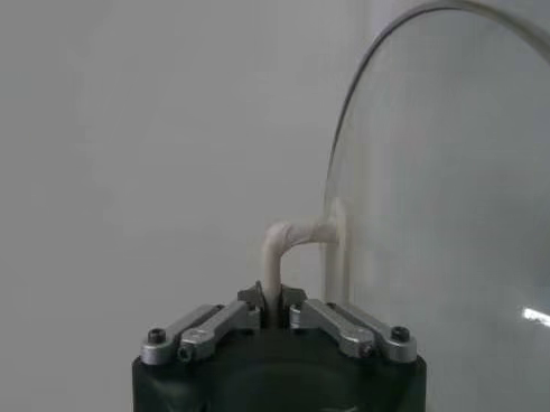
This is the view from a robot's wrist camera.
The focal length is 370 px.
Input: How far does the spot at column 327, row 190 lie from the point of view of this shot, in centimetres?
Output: Approximately 52.7 centimetres.
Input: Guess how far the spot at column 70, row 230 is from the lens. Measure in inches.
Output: Approximately 18.9 inches.
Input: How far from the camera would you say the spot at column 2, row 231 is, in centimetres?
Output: Approximately 46.1 centimetres.
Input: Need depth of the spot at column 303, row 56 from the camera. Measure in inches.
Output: Approximately 19.7 inches.
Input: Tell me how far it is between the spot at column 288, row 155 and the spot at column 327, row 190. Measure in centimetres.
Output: Approximately 7.5 centimetres.
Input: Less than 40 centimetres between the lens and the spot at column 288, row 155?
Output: No.
